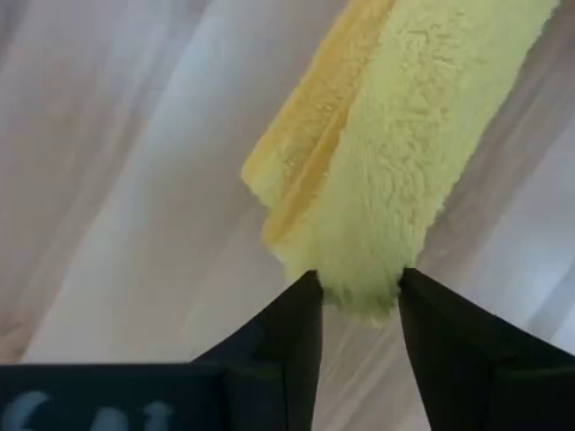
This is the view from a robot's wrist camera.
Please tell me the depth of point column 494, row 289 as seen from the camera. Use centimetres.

about 16.2 cm

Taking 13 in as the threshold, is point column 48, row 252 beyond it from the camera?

no

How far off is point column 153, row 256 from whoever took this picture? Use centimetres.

about 14.5 cm

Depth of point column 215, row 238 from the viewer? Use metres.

about 0.146 m

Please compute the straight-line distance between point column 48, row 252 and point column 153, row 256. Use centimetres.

about 3.5 cm

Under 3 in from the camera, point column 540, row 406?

yes

